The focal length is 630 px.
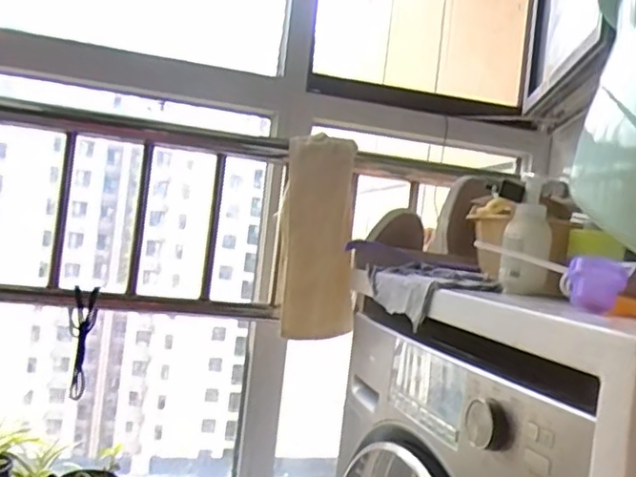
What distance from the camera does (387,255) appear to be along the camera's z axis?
42.79 inches

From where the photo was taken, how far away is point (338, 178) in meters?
1.082

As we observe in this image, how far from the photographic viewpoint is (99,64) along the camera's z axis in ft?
2.617

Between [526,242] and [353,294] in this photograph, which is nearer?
[526,242]

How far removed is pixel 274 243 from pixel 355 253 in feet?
0.476

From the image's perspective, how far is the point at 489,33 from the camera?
4.705 ft

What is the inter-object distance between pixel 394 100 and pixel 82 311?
720mm

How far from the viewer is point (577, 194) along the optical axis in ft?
1.408

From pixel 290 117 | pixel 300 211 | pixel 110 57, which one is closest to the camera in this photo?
pixel 110 57

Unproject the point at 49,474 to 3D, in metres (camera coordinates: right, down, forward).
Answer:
(-0.456, 0.401, 1.065)

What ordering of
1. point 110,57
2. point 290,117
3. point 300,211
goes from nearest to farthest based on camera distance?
point 110,57 → point 300,211 → point 290,117

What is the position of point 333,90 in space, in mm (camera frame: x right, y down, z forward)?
(30, -294, 1246)

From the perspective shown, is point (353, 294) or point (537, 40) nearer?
point (353, 294)

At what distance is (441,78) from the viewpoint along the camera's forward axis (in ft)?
6.261

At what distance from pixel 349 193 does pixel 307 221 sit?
0.309 feet

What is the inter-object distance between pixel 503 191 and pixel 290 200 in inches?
14.81

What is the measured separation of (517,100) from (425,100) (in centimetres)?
23.1

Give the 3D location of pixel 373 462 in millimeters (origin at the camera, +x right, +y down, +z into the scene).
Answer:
(87, 352, 987)

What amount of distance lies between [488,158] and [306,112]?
0.410 metres

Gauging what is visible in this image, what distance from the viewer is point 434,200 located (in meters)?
1.176

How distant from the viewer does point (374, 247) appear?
109.4 cm

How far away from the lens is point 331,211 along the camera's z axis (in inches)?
42.98

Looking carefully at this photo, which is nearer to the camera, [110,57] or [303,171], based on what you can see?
[110,57]
